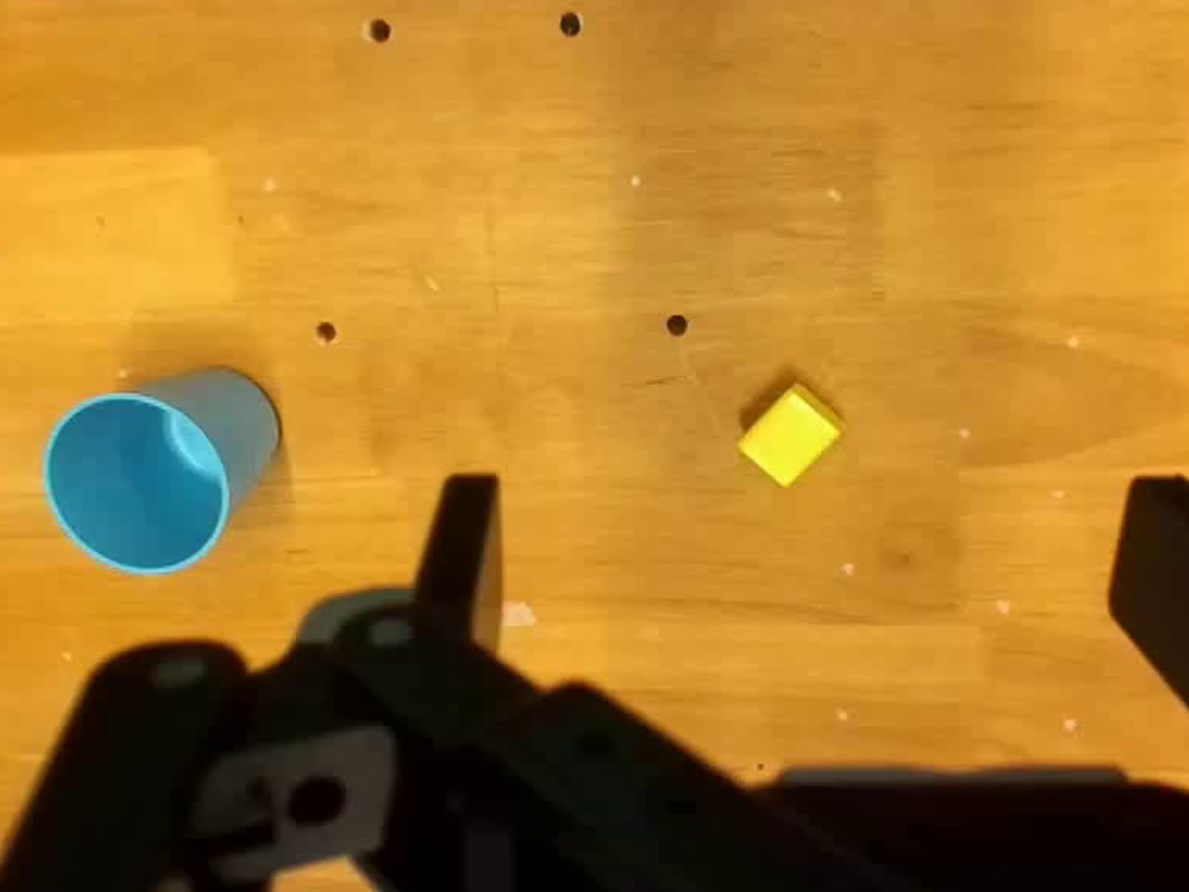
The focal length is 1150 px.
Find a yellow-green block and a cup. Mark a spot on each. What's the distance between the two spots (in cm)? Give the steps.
Yellow-green block: at (800, 428), depth ≈ 48.7 cm
Cup: at (160, 451), depth ≈ 52.9 cm
Gap across the image ≈ 28.8 cm
Depth gap = 52.9 − 48.7 = 4.2 cm
Distance = √(gap across the image² + depth gap²) = √(28.8² + 4.2²) = 29.1 cm
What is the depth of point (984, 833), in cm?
8.9
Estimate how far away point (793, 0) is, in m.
0.453
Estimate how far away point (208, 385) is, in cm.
50.2
